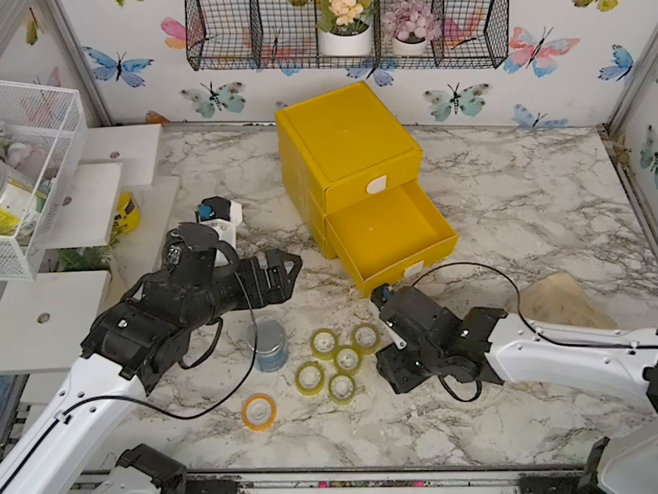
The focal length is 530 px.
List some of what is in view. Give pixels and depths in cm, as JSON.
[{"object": "green tape roll front", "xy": [342, 386], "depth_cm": 86.4}, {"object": "yellow toy on shelf", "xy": [128, 217], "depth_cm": 100.2}]
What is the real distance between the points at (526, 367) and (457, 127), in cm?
76.3
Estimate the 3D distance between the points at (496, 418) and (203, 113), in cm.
88.1
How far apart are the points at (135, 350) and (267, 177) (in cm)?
65.9
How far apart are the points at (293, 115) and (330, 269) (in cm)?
29.6
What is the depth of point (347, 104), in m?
0.967
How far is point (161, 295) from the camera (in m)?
0.562
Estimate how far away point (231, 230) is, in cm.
68.3
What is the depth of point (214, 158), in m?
1.184
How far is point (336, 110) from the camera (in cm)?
96.3
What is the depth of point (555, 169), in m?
1.164
